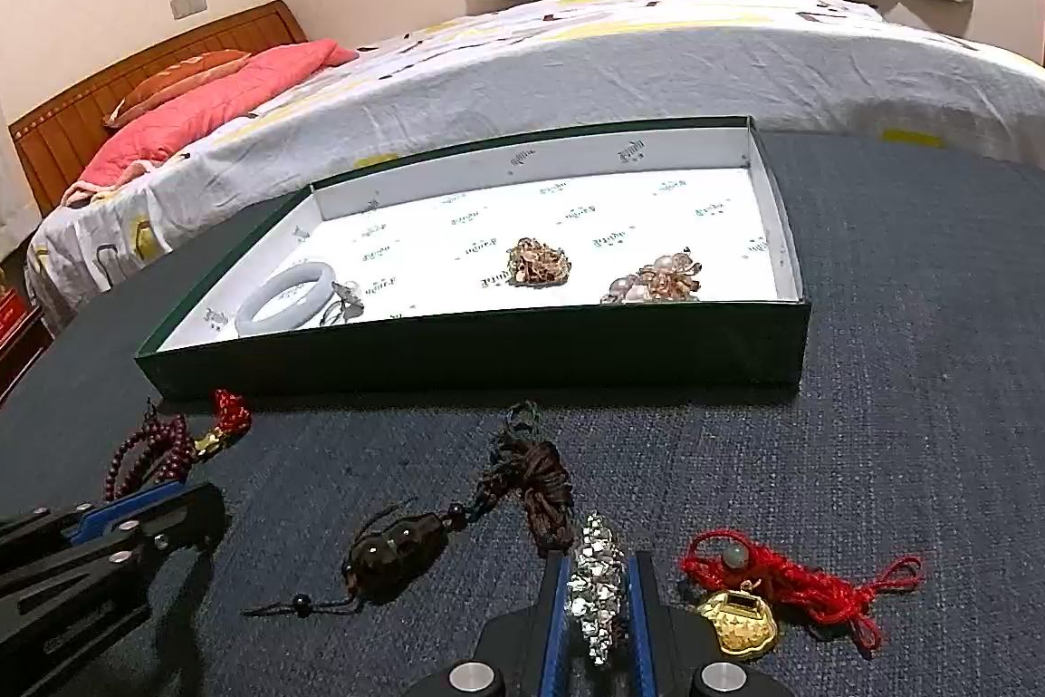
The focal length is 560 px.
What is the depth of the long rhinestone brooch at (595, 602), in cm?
13.2
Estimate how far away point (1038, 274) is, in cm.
21.8
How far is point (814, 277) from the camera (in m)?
0.231
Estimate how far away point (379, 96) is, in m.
0.520
